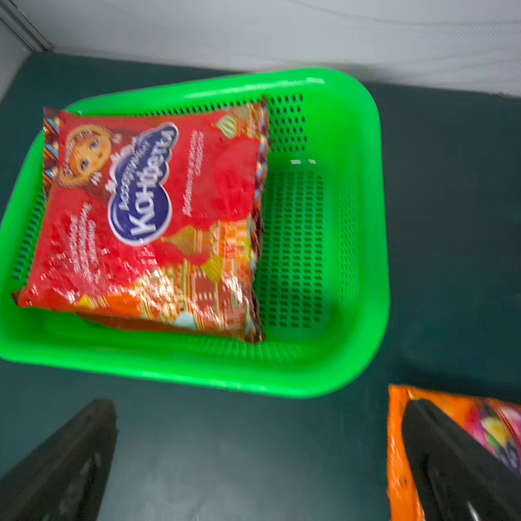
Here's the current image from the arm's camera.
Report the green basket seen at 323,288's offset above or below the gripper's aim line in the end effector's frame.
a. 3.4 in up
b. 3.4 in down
b
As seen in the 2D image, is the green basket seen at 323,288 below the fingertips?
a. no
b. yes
a
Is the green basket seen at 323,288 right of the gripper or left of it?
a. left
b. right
b
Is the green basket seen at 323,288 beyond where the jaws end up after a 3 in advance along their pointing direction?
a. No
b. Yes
b
